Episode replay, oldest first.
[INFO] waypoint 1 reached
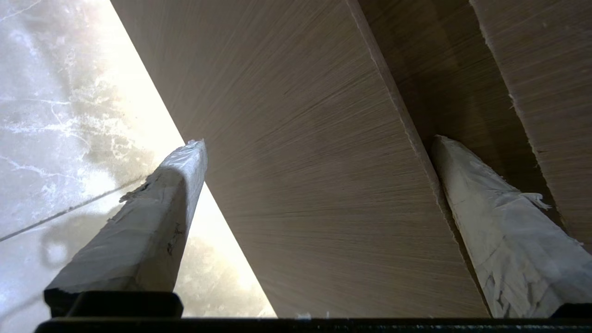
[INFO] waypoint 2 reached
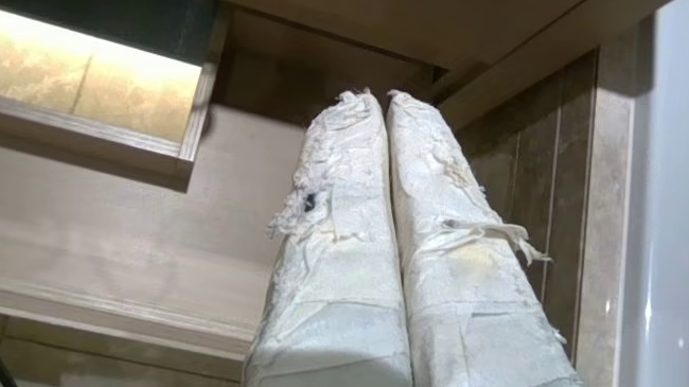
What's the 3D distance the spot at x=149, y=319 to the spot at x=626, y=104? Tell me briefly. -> It's about 0.535 meters.
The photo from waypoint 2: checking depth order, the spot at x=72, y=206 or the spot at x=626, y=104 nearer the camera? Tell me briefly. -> The closer one is the spot at x=626, y=104.
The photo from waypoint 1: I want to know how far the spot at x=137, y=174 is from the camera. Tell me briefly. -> About 0.462 meters from the camera.
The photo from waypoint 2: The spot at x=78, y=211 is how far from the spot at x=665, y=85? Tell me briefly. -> The distance is about 0.620 meters.
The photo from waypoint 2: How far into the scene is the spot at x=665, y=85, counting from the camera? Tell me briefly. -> Maybe 0.512 meters.
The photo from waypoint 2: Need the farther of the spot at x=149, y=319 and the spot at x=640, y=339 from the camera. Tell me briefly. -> The spot at x=149, y=319 is the farther one.
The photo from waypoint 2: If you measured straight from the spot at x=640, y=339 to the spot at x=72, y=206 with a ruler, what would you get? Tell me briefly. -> ~0.607 meters
